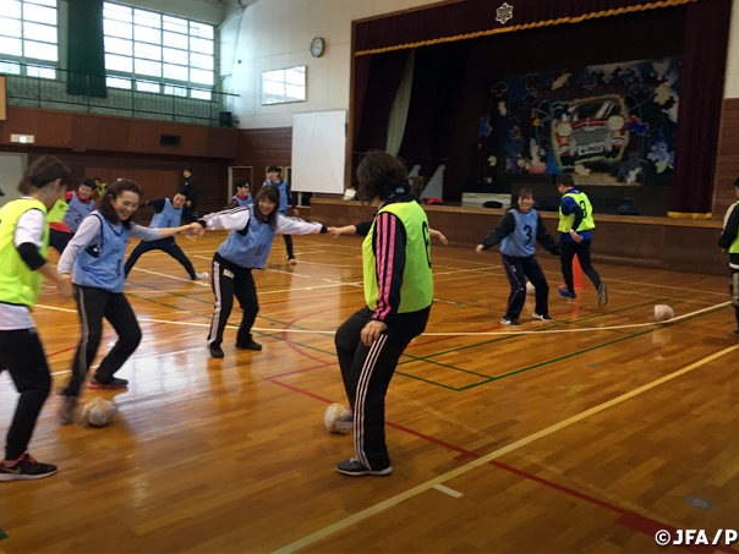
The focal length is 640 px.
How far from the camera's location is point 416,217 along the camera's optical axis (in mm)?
3131

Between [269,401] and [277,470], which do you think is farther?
[269,401]

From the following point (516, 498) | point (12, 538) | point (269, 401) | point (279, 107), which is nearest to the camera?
point (12, 538)

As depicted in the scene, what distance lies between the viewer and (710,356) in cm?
609

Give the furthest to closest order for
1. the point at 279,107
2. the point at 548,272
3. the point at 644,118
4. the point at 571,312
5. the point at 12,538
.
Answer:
the point at 279,107, the point at 644,118, the point at 548,272, the point at 571,312, the point at 12,538

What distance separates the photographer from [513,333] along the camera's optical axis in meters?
6.88

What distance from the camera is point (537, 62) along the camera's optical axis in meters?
18.9

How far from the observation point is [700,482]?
11.1 ft

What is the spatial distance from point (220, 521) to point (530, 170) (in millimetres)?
17812

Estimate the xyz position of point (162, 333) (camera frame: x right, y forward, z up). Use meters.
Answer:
(-2.06, 6.35, -0.56)

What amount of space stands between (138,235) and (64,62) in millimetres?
18281

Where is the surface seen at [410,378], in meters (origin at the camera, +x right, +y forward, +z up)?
(0.33, 5.13, -0.82)

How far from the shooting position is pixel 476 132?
808 inches

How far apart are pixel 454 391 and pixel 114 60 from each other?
2015 centimetres

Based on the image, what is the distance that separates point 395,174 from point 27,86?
19341 millimetres

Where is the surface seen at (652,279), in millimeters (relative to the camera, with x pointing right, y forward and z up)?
(5102, 11500, -44)

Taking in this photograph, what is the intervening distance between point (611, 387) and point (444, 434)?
5.94 feet

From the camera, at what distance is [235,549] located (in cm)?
261

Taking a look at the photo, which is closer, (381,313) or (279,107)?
(381,313)

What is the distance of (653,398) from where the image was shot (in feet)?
15.8

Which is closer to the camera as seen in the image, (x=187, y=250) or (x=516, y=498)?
(x=516, y=498)

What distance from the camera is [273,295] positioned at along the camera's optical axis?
28.5 feet

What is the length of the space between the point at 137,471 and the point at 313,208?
17.0m
